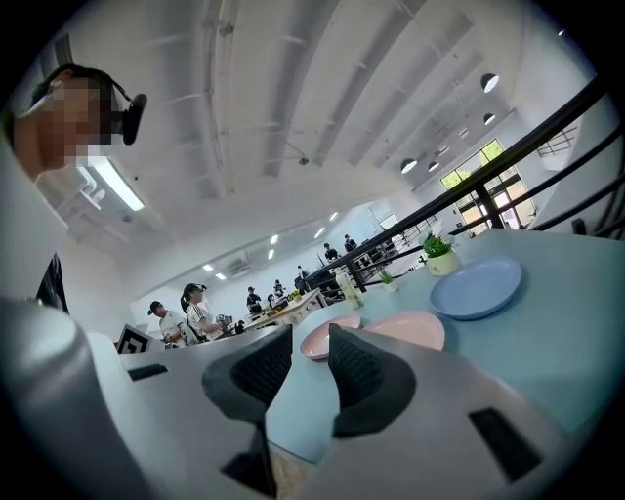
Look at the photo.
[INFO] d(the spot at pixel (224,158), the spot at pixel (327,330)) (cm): 284.9
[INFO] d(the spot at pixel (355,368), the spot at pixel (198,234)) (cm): 326.3
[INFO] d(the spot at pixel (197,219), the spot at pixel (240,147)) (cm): 162.4
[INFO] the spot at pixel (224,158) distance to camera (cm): 201.7
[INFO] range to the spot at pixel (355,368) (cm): 6.7
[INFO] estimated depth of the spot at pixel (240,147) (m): 2.170
